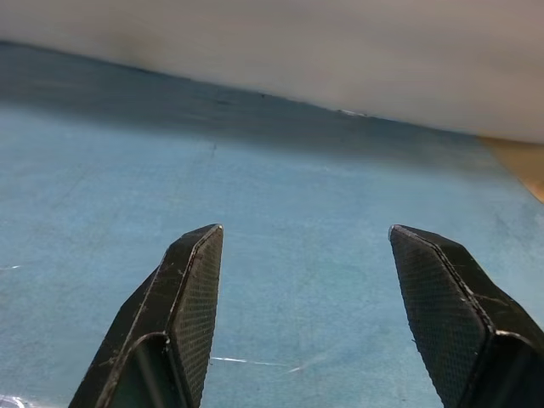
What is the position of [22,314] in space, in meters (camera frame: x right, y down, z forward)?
(-0.119, 0.054, 0.162)

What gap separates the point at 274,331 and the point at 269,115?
0.300 m

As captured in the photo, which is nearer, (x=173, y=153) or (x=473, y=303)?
(x=473, y=303)

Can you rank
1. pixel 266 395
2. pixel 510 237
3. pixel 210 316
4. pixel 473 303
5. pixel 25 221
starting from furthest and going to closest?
1. pixel 510 237
2. pixel 25 221
3. pixel 266 395
4. pixel 210 316
5. pixel 473 303

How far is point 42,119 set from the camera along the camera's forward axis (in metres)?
0.318

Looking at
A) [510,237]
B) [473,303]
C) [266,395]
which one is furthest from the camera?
[510,237]

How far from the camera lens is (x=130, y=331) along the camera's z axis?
62 mm

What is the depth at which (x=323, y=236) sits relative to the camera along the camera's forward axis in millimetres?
249

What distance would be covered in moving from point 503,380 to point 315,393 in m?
0.112

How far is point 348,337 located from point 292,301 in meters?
0.036

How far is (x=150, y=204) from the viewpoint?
9.64 inches

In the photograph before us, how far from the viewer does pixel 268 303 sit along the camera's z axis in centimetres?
19.3

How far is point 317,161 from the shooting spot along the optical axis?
1.129 ft

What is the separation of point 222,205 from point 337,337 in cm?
12.8

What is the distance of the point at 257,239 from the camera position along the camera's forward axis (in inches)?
9.24

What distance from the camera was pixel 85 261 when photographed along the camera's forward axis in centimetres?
19.4

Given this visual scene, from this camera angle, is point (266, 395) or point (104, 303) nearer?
point (266, 395)

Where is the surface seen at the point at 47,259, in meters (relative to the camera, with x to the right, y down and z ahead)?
(-0.126, 0.031, 0.190)

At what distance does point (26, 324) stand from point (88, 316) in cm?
2.7

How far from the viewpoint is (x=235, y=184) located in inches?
11.18

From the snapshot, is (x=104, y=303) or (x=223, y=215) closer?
(x=104, y=303)

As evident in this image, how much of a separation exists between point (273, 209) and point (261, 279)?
74 millimetres

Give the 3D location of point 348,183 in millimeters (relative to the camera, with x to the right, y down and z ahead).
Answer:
(78, -20, 319)
